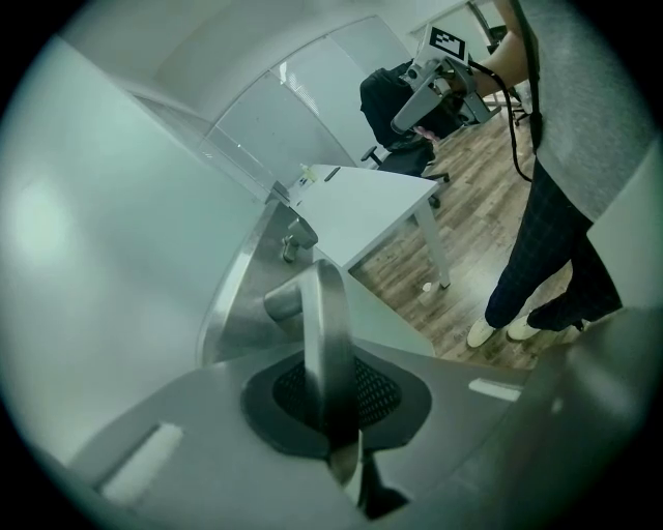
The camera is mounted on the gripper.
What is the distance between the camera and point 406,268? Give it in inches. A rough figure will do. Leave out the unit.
44
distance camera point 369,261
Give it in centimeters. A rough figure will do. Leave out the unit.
140
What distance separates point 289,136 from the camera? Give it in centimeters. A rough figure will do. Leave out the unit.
187
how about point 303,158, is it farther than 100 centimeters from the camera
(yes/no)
Yes
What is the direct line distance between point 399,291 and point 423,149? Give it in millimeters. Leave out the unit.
1094
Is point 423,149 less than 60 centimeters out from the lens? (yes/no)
No
